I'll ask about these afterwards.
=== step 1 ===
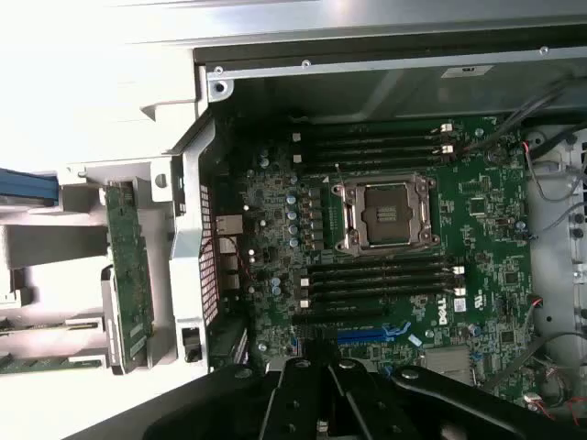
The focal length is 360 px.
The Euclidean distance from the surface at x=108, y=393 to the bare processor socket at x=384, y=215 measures 13.2 inches.
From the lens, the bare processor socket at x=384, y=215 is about 13.9 inches away.
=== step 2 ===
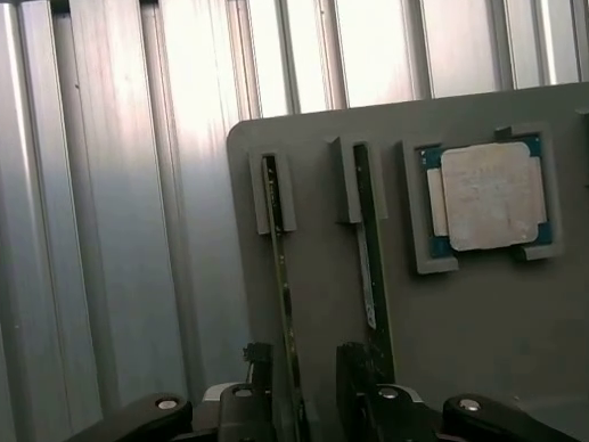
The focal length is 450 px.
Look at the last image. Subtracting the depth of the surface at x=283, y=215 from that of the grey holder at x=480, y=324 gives 1.2 inches.
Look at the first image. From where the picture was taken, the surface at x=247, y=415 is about 3.8 inches away.
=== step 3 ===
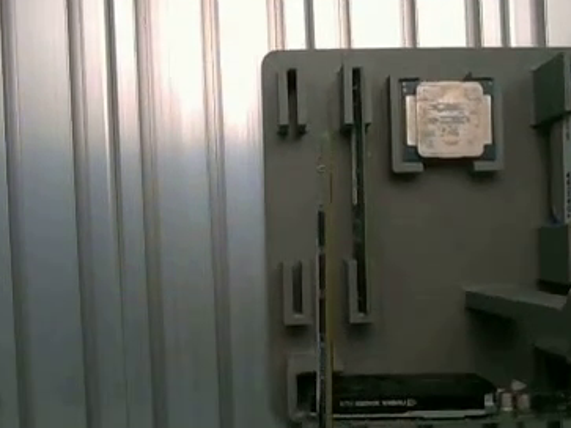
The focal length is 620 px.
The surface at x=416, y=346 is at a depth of 14.1 inches.
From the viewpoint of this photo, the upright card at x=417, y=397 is 11.4 inches away.
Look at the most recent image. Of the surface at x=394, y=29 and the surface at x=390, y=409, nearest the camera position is the surface at x=390, y=409.
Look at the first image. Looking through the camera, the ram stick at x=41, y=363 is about 14.0 inches away.
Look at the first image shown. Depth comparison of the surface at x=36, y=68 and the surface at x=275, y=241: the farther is the surface at x=275, y=241.
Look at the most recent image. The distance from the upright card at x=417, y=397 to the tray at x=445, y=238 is 4.3 inches.
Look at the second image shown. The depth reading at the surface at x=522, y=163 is 7.5 inches.
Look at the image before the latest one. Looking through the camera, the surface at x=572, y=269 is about 8.2 inches away.
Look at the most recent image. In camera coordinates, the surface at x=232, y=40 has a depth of 14.9 inches.
